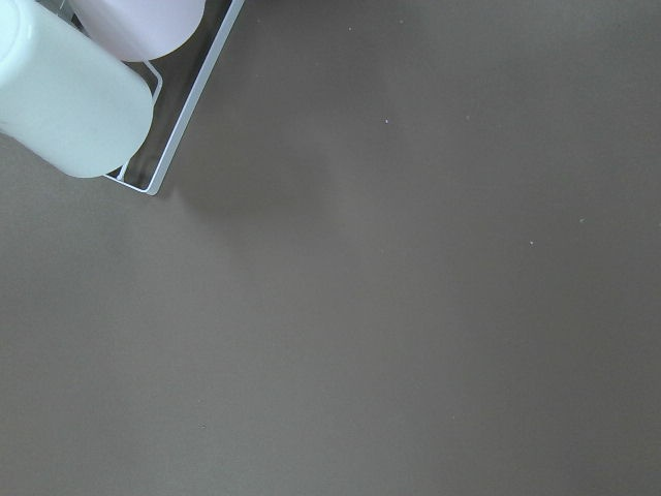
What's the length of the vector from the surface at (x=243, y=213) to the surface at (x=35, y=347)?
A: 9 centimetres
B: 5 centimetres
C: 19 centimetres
C: 19 centimetres
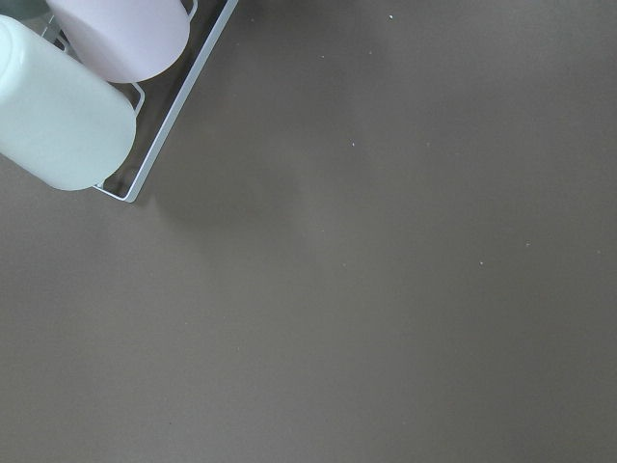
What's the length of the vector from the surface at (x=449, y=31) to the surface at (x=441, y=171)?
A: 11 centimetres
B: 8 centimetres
A: 11 centimetres
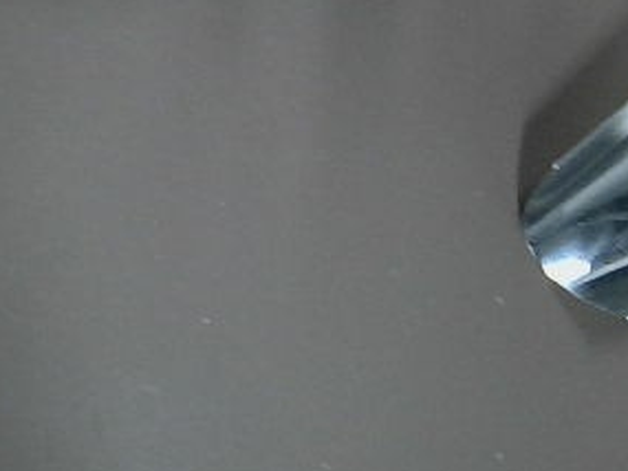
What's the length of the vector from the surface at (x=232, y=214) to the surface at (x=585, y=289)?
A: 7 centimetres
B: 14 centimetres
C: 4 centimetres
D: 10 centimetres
B: 14 centimetres
